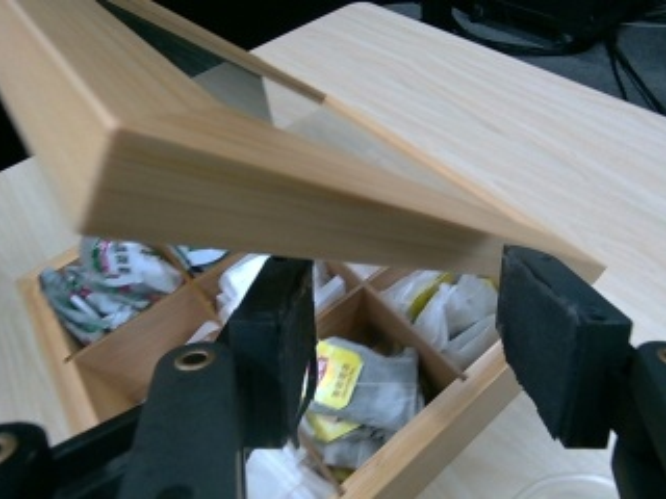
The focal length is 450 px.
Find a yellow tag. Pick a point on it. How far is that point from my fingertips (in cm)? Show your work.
Where the fingertips would meet: pixel (403, 275), depth ≈ 11.2 cm
Yellow tag: pixel (340, 360), depth ≈ 22.4 cm
Ahead = object depth - fingertip depth = 22.4 - 11.2 = 11.2 cm
Right of the fingertips ≈ -2.2 cm
Down from the fingertips ≈ 4.9 cm
Straight-line distance = √(ahead² + right² + down²) = √(11.2² + (-2.2)² + 4.9²) = 12.4 cm
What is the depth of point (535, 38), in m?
1.674
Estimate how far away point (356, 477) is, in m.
0.179
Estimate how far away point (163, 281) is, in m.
0.265
